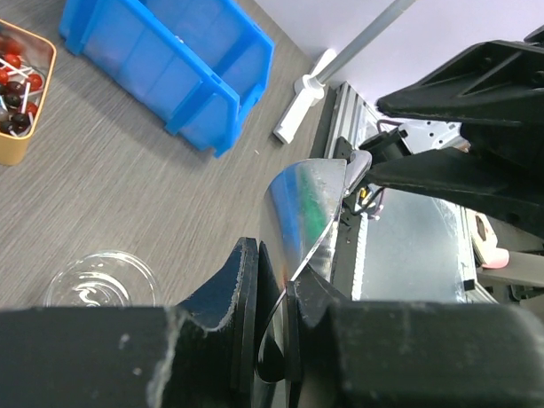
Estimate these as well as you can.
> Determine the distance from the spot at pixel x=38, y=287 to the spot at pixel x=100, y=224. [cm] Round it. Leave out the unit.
8
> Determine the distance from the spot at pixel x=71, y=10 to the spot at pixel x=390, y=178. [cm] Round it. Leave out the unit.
36
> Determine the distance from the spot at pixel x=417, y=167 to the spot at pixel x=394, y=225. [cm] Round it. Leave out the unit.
57
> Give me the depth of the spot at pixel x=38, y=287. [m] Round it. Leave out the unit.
0.29
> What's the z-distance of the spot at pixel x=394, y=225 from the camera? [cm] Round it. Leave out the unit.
74
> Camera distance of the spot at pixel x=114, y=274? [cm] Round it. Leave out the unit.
33
